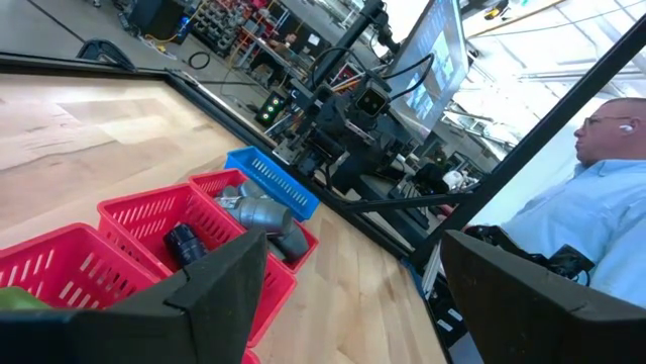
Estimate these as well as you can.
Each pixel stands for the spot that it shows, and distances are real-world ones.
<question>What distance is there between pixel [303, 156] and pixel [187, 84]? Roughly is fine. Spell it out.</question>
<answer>thirty-seven centimetres</answer>
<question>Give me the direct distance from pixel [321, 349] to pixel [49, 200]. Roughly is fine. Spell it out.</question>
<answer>thirty-four centimetres</answer>
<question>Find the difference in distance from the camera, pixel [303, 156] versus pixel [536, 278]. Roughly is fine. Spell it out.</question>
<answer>seventy-three centimetres</answer>
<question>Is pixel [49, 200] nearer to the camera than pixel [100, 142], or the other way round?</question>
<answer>pixel [49, 200]</answer>
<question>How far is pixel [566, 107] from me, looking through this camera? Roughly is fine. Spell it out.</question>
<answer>seventy-three centimetres</answer>
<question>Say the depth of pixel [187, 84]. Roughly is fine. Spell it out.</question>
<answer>eighty-five centimetres</answer>
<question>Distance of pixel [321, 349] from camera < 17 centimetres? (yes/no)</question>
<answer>no</answer>
